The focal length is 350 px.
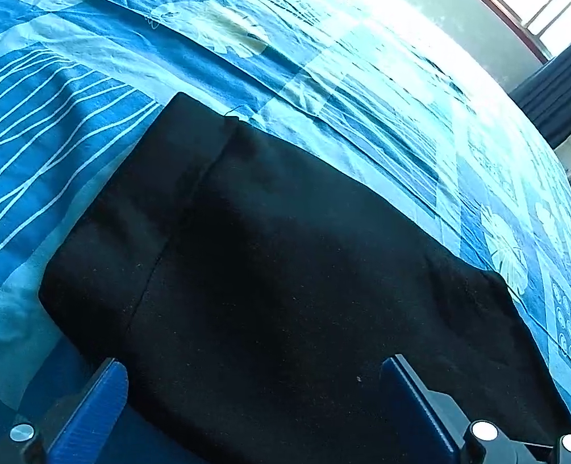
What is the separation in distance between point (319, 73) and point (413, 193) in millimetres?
167

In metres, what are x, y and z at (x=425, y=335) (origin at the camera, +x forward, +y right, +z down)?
(0.203, 0.090, 0.063)

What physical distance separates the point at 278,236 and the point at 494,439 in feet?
0.44

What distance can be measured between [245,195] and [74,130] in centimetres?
11.2

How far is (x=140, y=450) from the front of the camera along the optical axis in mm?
117

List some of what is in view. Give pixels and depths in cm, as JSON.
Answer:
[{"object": "pants", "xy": [289, 297], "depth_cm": 16.4}]

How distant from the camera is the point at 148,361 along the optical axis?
0.12m

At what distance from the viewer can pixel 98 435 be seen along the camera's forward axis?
0.08 meters

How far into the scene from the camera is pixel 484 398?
21.6cm

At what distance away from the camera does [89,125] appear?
17.9 cm

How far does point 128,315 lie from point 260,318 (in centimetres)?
5.8

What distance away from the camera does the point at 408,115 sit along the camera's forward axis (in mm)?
426

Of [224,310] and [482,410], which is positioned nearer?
[224,310]

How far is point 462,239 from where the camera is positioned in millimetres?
331

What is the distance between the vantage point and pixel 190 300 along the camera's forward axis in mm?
145

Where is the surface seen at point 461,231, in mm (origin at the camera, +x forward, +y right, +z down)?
(336, 186, -4)

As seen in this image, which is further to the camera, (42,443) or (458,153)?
(458,153)

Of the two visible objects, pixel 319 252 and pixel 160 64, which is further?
pixel 160 64
